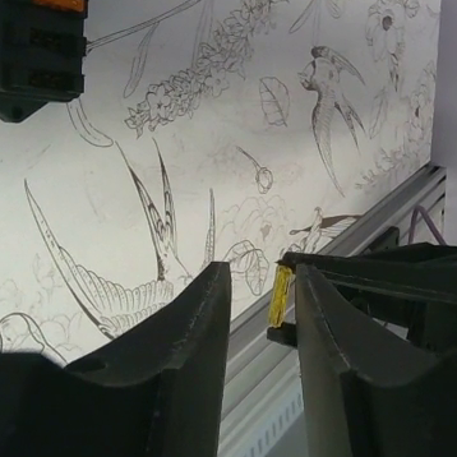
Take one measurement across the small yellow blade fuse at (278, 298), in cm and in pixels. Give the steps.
Actual span ≈ 1.9 cm
Edges: (273, 327), (285, 267)
Span in pixels = √((285 - 273)² + (327 - 267)²) = 61 px
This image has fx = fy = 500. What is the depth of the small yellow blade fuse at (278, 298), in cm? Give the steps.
Depth = focal length × actual span / span in pixels = 500 × 1.9 / 61 = 15.6 cm
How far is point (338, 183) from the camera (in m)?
0.489
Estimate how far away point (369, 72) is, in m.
0.498
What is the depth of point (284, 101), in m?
0.386
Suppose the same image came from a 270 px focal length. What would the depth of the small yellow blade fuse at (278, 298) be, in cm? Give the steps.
Depth = focal length × actual span / span in pixels = 270 × 1.9 / 61 = 8.4 cm
